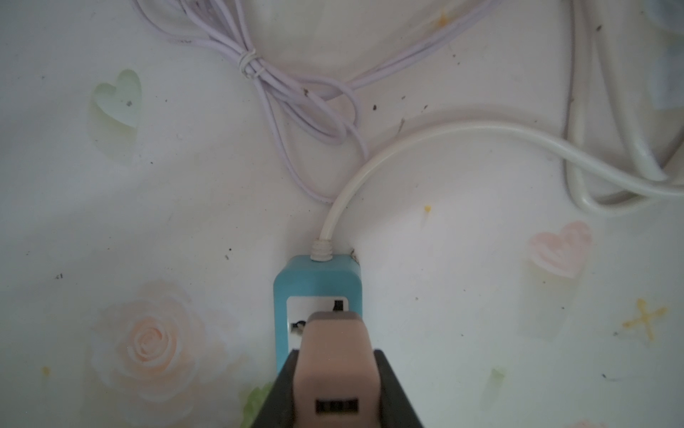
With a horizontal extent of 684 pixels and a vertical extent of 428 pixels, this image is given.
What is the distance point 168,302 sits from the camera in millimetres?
170

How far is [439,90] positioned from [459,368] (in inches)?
6.63

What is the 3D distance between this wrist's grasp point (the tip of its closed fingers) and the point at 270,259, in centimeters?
8.5

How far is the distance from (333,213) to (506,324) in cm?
13.2

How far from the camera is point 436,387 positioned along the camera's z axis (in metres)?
0.16

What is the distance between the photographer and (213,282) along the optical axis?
0.17m

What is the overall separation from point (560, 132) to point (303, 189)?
15.9 cm

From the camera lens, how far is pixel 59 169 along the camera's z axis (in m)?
0.17

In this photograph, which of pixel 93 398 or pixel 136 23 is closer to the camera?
pixel 136 23

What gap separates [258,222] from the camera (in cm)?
16.0

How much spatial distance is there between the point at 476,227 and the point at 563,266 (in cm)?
5.9

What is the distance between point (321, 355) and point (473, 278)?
0.12m

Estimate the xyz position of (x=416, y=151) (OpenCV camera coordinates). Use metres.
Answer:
(0.051, -0.042, 0.149)

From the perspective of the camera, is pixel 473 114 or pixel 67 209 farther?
pixel 67 209

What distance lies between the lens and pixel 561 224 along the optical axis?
0.15 meters

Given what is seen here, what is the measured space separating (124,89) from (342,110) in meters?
0.14

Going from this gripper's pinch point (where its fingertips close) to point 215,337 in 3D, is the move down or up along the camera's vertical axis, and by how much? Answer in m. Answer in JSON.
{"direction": "down", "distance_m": 0.025}

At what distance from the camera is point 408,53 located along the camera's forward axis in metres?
0.14

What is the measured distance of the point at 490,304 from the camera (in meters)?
0.16

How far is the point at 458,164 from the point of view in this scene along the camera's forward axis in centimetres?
14.9

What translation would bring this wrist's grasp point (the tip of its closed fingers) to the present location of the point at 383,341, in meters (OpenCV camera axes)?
(0.032, 0.024, 0.067)

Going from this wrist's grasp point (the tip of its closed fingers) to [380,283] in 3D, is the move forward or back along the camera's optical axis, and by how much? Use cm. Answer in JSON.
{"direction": "forward", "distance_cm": 6.4}

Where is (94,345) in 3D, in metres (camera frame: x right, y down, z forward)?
(-0.178, 0.084, 0.176)

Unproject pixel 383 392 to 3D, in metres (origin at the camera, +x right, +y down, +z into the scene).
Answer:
(0.014, 0.046, 0.071)
